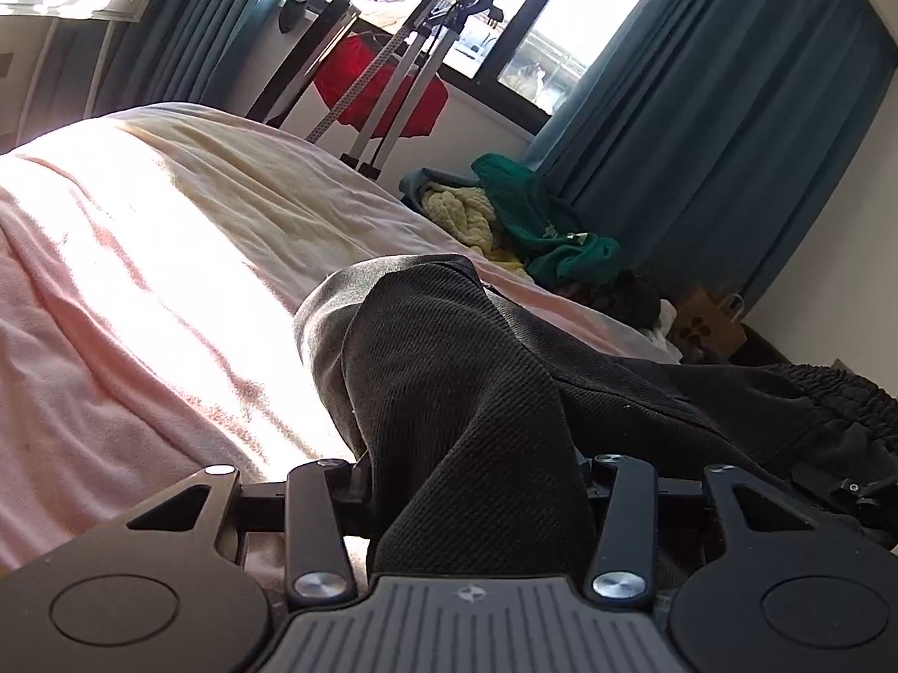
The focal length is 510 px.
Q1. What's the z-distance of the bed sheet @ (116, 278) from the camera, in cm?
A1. 24

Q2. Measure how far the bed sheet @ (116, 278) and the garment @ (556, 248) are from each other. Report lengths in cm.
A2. 140

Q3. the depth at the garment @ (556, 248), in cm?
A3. 156

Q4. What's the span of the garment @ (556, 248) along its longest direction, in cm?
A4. 51

